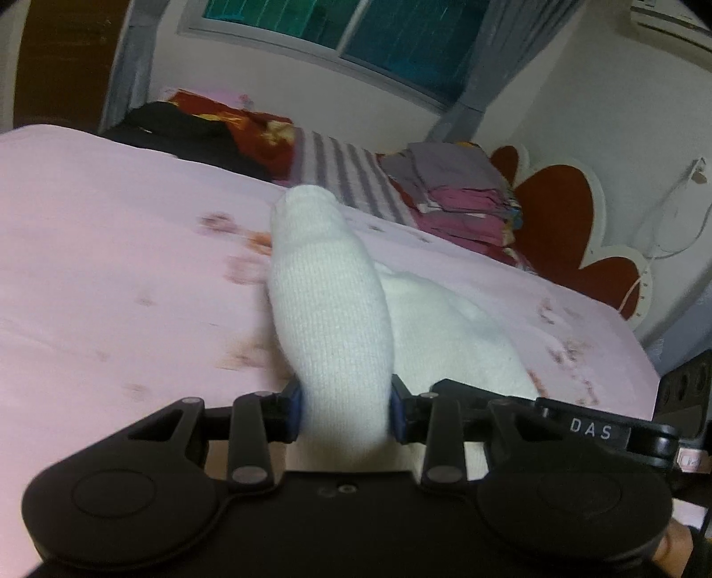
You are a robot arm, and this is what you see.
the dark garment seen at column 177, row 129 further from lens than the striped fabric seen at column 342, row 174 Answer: No
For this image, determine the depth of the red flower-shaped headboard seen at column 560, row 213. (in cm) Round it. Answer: Roughly 132 centimeters
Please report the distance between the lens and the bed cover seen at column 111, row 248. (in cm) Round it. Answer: Roughly 26 centimeters
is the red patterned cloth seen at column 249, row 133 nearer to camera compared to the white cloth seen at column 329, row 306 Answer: No
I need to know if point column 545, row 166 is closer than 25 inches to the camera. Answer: No
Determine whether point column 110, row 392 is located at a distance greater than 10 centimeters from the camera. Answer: Yes
